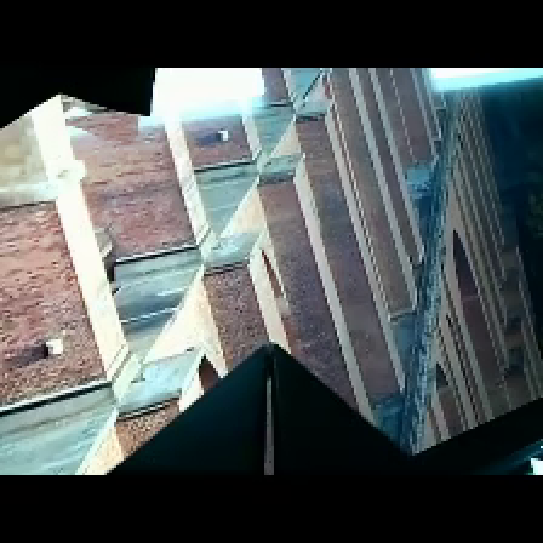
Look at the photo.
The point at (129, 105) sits 395 mm from the camera.
